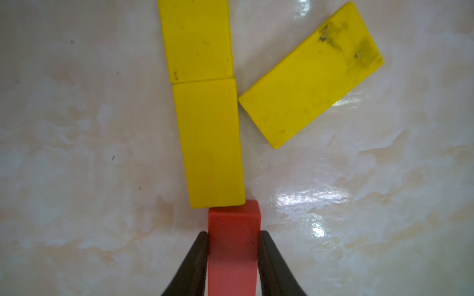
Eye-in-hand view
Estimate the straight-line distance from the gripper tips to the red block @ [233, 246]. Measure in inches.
0.2 in
